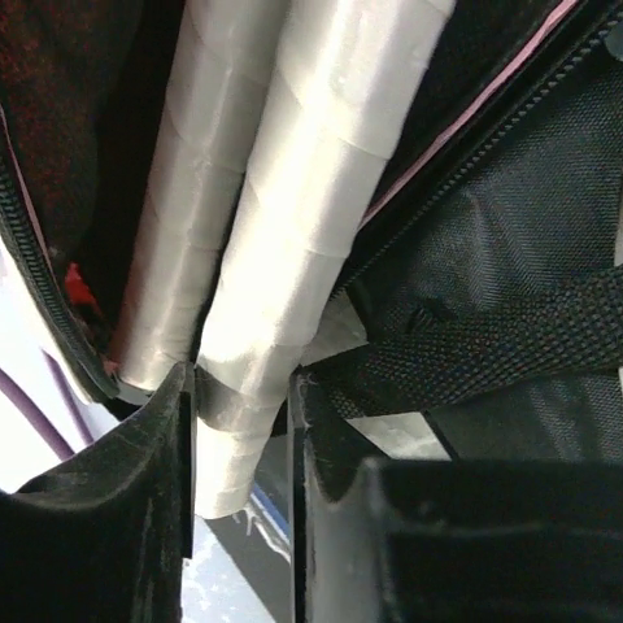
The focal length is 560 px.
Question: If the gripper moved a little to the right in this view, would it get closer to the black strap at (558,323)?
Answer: Yes.

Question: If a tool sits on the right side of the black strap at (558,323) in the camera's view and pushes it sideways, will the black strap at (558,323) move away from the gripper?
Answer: No.

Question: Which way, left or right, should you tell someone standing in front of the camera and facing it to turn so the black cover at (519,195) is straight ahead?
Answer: Left.

